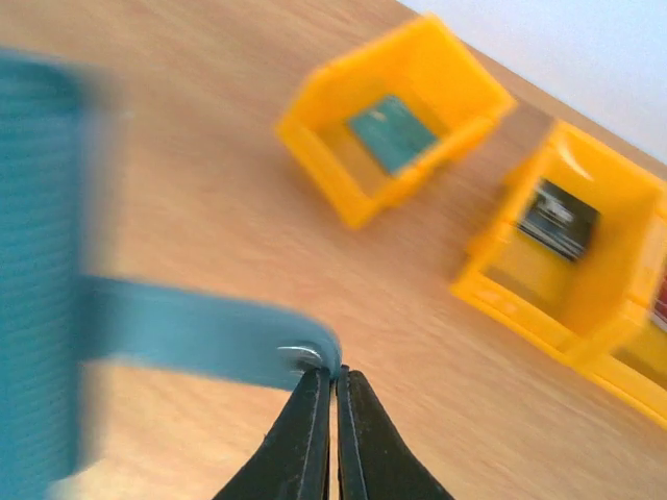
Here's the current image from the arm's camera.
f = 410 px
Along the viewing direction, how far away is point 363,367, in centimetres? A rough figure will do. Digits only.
35
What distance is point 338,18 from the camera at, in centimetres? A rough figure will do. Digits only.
46
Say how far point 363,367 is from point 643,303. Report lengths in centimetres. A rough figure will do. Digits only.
23
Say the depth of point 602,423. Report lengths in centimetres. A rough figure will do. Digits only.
36
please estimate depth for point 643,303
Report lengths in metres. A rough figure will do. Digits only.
0.31
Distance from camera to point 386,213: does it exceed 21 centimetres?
yes
